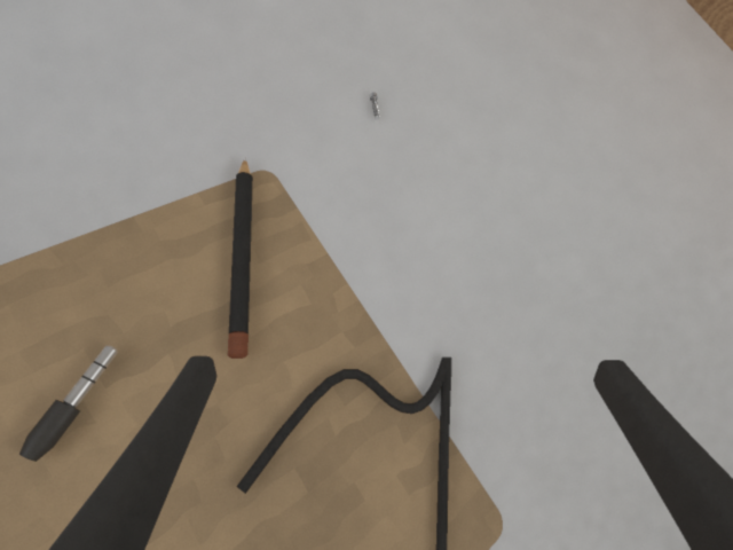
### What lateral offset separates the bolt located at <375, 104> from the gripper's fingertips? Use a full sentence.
The lateral move that lines the hand up with the bolt located at <375, 104> is 0.8 centimeters to the left.

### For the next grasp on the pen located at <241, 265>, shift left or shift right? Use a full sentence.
To reach the pen located at <241, 265>, the hand has to go left.

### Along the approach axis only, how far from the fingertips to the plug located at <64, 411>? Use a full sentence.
The approach-axis offset between the TCP and the plug located at <64, 411> is 3.8 centimeters.

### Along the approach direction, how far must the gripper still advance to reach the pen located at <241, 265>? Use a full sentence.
The forward offset of the pen located at <241, 265> from the gripper's fingertips along the gripper's axis is 11.3 centimeters.

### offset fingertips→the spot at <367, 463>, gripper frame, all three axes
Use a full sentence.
Relative to the jaws and in their own frame, the spot at <367, 463> is 1.1 centimeters to the left, 11.3 centimeters down and 5.3 centimeters forward.

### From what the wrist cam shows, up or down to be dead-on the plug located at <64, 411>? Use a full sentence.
For the fingers to point right at the plug located at <64, 411>, the wrist-cam view says move down.

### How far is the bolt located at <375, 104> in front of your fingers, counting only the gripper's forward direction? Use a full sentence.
The axial distance from the jaws to the bolt located at <375, 104> is 24.8 centimeters.

